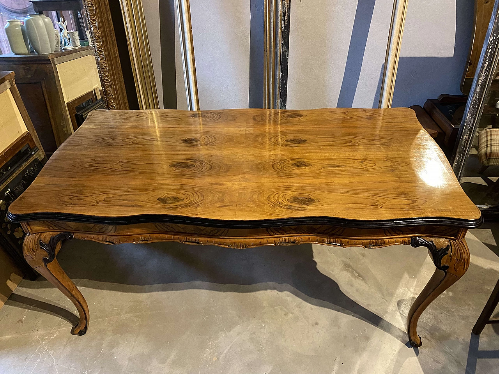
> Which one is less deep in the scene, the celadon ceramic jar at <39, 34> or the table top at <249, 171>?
the table top
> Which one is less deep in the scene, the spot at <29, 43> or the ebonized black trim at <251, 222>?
the ebonized black trim at <251, 222>
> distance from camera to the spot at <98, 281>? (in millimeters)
about 2342 millimeters
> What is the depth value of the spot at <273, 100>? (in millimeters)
about 2901 millimeters
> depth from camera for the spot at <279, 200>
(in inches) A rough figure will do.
about 62 inches
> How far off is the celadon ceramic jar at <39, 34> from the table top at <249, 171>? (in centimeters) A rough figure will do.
about 167 centimeters
